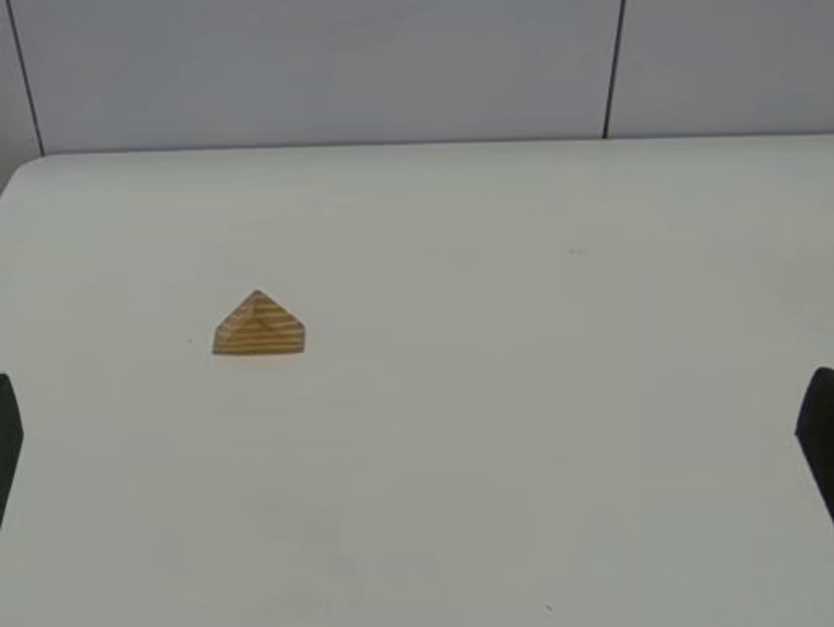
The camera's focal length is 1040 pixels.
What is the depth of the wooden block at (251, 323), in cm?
55.9
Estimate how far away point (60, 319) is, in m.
0.57
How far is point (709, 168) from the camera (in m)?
0.69
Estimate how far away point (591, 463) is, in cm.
47.5
